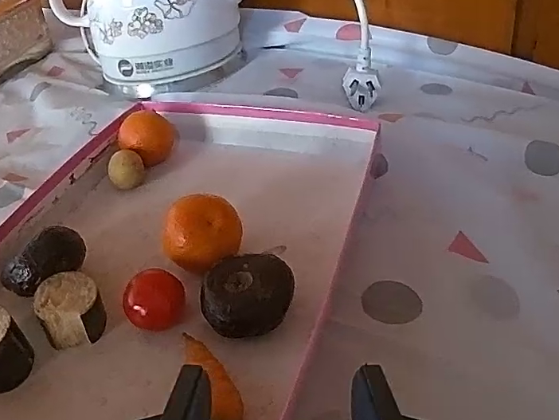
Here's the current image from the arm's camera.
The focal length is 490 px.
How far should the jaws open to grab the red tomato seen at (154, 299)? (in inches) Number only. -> 1.2
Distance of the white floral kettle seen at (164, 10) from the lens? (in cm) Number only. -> 38.0
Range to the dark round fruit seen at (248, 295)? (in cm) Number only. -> 20.9
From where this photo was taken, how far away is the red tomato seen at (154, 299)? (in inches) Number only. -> 8.4
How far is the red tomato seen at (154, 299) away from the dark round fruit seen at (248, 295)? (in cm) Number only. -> 4.3
